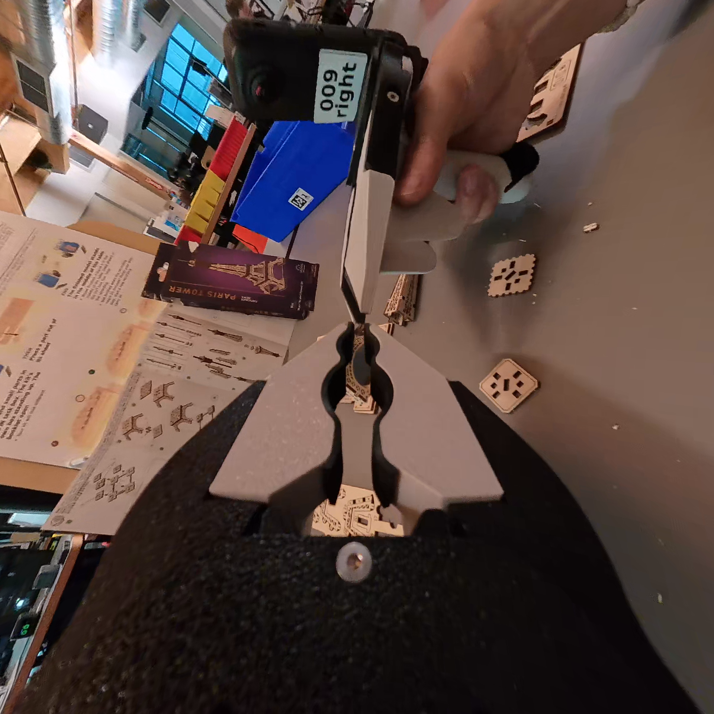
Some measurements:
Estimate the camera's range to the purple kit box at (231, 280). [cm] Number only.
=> 40.7
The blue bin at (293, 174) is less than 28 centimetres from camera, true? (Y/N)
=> N.
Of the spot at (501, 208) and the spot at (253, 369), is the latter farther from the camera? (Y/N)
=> Y.
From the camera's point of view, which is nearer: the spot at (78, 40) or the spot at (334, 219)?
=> spot at (334, 219)
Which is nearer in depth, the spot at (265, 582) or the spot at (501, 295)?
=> spot at (265, 582)
